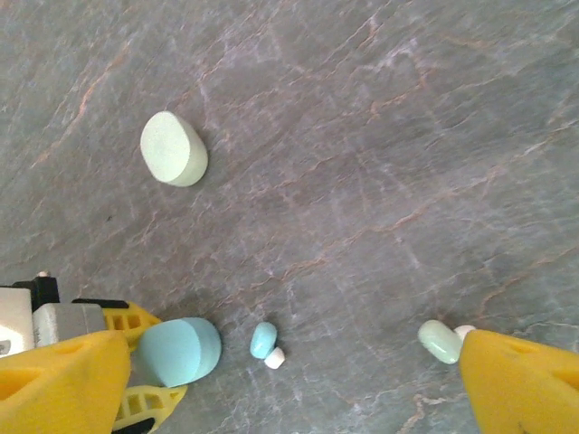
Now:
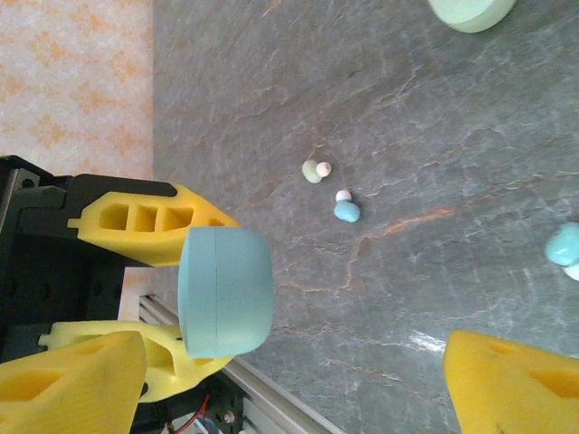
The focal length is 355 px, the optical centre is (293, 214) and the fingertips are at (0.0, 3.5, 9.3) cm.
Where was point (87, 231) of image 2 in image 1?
out of view
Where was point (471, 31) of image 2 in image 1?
[184, 185]
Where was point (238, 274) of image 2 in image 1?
out of view
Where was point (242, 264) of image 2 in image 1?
out of view
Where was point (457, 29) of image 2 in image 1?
[173, 184]
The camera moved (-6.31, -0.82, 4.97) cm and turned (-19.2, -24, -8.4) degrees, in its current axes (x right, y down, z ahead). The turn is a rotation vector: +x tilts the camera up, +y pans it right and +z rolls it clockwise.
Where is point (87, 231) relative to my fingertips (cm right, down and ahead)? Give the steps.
Match in image 1: out of view, so can't triangulate
Depth ≈ 12.8 cm
Right of the camera = (x − centre x) × depth ÷ focal length = (87 − 293) × 12.8 ÷ 355 = -7.4 cm
Down from the camera = (y − centre y) × depth ÷ focal length = (231 − 214) × 12.8 ÷ 355 = 0.6 cm
From the fingertips = (right, down, depth) − fingertips = (-7.4, 0.6, 12.8) − (0.0, 3.5, 9.3) = (-7.4, -2.9, 3.5) cm
Is that point where the fingertips would close? no
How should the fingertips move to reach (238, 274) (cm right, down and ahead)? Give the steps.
Match in image 1: out of view, so can't triangulate
Depth ≈ 10.4 cm
Right of the camera = (x − centre x) × depth ÷ focal length = (238 − 293) × 10.4 ÷ 355 = -1.6 cm
Down from the camera = (y − centre y) × depth ÷ focal length = (274 − 214) × 10.4 ÷ 355 = 1.8 cm
From the fingertips = (right, down, depth) − fingertips = (-1.6, 1.8, 10.4) − (0.0, 3.5, 9.3) = (-1.6, -1.7, 1.1) cm
Is that point where the fingertips would close? no
